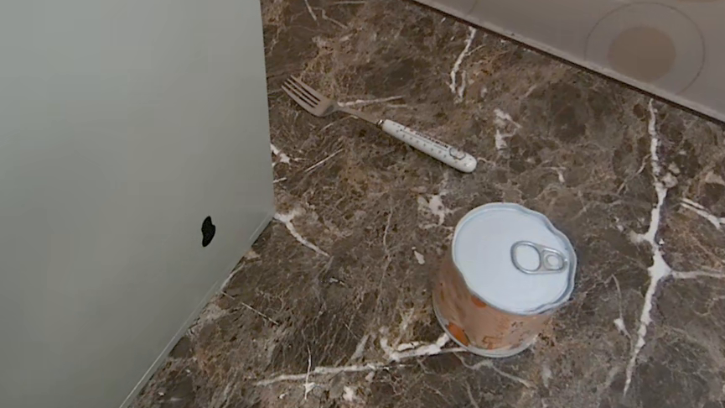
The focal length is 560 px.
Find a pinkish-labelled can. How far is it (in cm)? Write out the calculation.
Pixel: (503, 281)
Edge pixels: (475, 353), (533, 211)
Size in pixels = √((533 − 475)² + (353 − 211)²) = 153 px
Actual size ≈ 9.3 cm
Depth = focal length × actual size ÷ size in pixels = 560 × 9.3 ÷ 153 = 34.0 cm
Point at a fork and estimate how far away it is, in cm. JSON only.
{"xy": [297, 89], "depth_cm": 51.6}
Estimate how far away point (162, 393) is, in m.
0.373
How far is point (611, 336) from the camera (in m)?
0.380
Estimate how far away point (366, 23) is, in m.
0.569
